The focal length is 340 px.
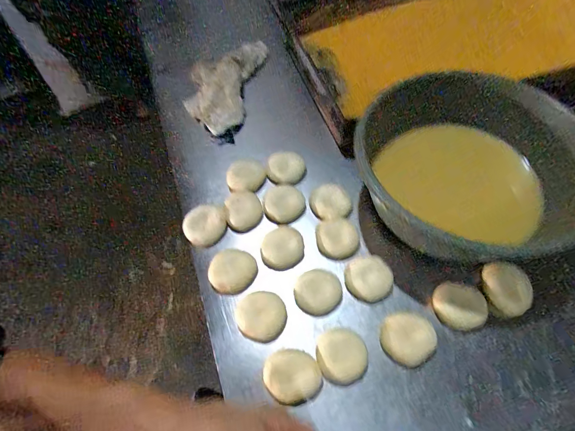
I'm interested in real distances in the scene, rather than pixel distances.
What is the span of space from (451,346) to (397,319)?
75mm

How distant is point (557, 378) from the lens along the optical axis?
0.406 meters

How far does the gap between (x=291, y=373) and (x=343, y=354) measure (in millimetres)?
66

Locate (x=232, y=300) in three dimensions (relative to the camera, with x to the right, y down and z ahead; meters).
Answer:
(-0.076, 0.118, 0.465)

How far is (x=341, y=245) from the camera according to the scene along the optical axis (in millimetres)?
480

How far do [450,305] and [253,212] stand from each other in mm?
311

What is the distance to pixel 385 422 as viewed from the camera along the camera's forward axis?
389 millimetres

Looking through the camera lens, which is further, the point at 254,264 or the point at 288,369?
the point at 254,264

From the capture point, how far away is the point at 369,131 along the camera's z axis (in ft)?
1.725

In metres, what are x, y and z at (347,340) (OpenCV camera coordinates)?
(0.074, 0.153, 0.410)

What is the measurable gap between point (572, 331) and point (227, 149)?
1.899 ft

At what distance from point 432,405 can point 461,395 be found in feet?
0.123

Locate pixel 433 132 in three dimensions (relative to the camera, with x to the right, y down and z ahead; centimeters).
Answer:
(24.3, -13.8, 55.7)

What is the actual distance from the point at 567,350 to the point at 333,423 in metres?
0.306

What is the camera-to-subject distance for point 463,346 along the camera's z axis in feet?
1.388

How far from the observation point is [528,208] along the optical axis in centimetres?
57.6

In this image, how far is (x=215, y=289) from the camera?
0.473 meters

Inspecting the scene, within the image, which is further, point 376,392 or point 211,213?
point 211,213

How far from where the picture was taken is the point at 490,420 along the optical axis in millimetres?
386

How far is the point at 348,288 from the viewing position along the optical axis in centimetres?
45.7

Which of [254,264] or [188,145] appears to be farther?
[188,145]
